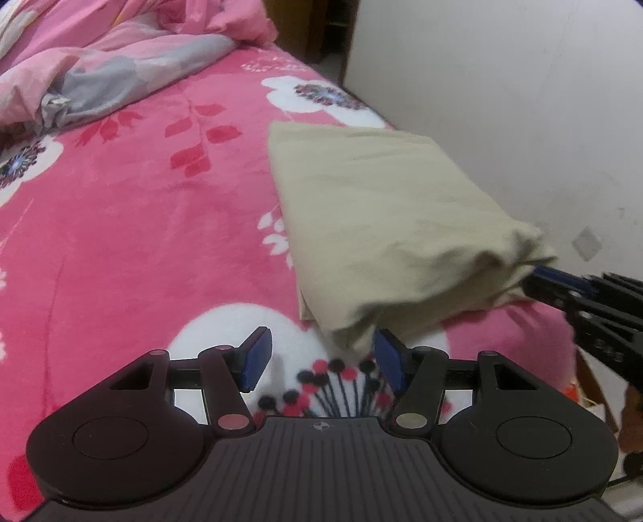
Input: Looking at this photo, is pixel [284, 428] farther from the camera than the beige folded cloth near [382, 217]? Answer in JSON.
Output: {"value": false}
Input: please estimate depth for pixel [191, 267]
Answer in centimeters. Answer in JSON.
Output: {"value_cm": 21.1}
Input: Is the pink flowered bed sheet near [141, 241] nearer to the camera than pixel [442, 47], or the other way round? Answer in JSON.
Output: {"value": "pink flowered bed sheet near [141, 241]"}
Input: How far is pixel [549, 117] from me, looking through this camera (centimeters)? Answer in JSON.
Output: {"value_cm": 64.6}
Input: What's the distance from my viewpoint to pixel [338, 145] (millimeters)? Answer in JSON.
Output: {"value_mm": 271}
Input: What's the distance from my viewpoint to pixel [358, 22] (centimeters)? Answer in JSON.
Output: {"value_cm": 134.5}
